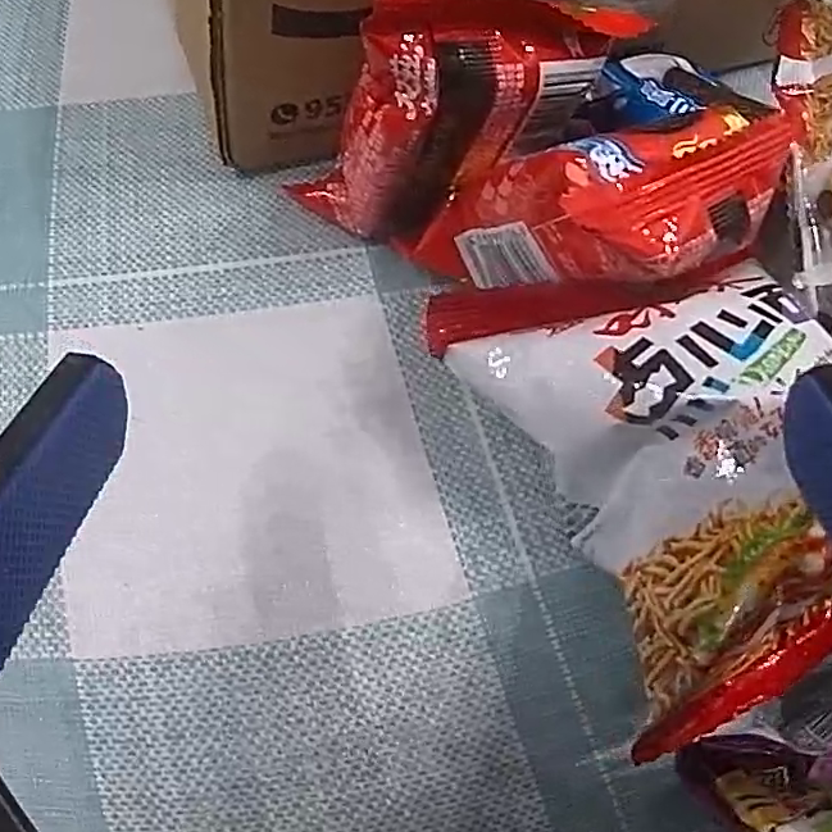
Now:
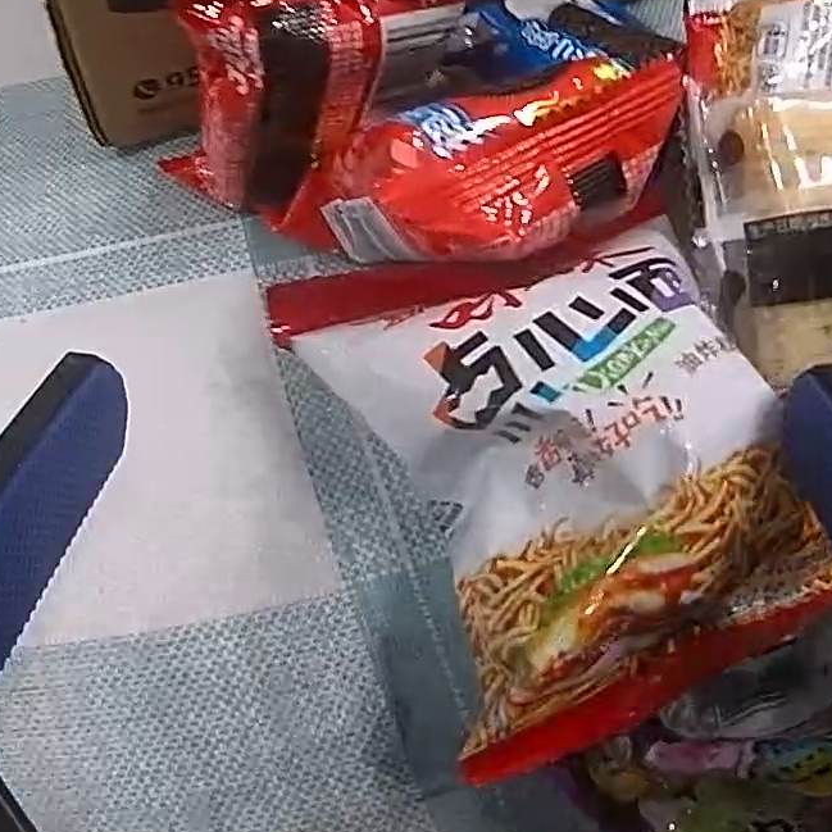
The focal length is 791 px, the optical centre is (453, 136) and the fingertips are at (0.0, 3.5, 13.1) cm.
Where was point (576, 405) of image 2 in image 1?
[745, 394]
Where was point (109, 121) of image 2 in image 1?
[239, 141]
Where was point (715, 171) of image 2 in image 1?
[813, 223]
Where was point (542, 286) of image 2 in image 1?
[689, 302]
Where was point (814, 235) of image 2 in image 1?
out of view
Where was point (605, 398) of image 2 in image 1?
[767, 388]
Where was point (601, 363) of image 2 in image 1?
[757, 361]
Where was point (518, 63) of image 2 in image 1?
[638, 115]
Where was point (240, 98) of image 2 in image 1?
[406, 124]
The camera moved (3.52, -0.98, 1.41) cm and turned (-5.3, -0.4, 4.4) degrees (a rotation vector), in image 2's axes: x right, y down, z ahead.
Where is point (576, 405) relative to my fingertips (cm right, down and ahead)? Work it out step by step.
In image 1: (745, 394)
Lens distortion: too large to triangulate
Estimated depth ≈ 12.1 cm
Right of the camera ≈ 2.0 cm
Down from the camera ≈ 4.3 cm
From the fingertips = (right, down, depth) − fingertips = (2.0, 4.3, 12.1) − (0.0, 3.5, 13.1) = (2.0, 0.8, -1.0) cm
Would closing now pinch that exact spot? yes
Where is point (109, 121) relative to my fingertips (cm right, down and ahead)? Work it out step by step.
In image 1: (239, 141)
Lens distortion: too large to triangulate
Estimated depth ≈ 20.1 cm
Right of the camera ≈ -9.4 cm
Down from the camera ≈ -0.4 cm
From the fingertips = (right, down, depth) − fingertips = (-9.4, -0.4, 20.1) − (0.0, 3.5, 13.1) = (-9.4, -3.9, 7.0) cm
Would closing now pinch that exact spot? no
